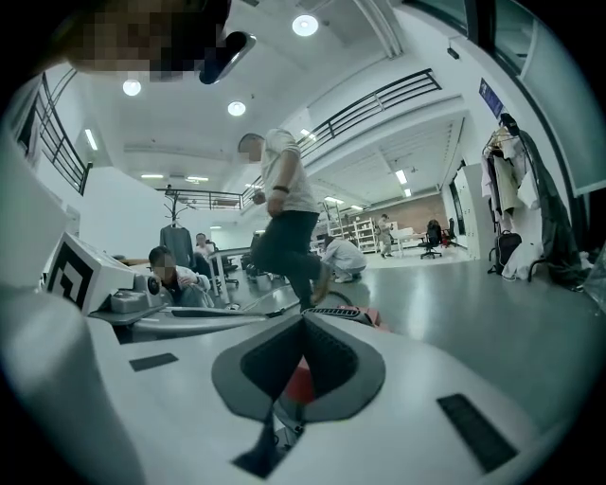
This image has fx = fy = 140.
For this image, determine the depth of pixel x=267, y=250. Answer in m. The depth is 0.718 m.
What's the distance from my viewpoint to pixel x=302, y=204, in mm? Pixel x=302, y=204 sits about 745 mm away.
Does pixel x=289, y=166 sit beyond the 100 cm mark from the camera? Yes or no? no
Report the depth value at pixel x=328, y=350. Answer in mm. 74 mm, roughly.
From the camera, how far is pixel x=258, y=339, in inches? It's 2.7 in away.
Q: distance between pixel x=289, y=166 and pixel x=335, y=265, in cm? About 166.2 cm, straight-line.
